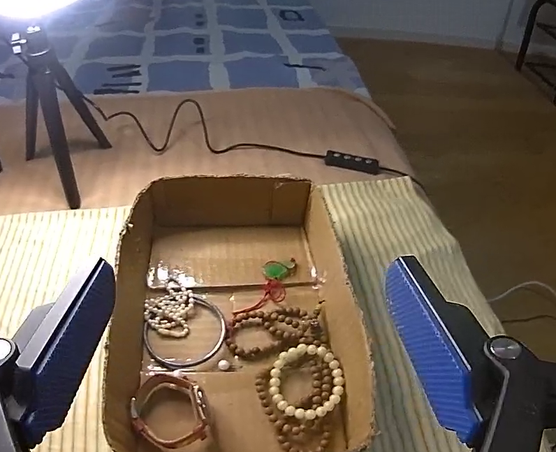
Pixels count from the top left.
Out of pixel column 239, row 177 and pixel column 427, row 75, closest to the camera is pixel column 239, row 177.
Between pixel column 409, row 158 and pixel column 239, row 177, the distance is eighty-five centimetres.
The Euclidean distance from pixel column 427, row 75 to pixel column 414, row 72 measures five centimetres.
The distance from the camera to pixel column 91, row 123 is fifty centimetres.
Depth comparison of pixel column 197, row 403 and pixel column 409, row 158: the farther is pixel column 409, row 158.
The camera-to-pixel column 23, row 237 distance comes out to forty centimetres.
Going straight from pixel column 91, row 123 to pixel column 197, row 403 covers thirty-seven centimetres.
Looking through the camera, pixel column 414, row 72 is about one hundred fifty-three centimetres away.
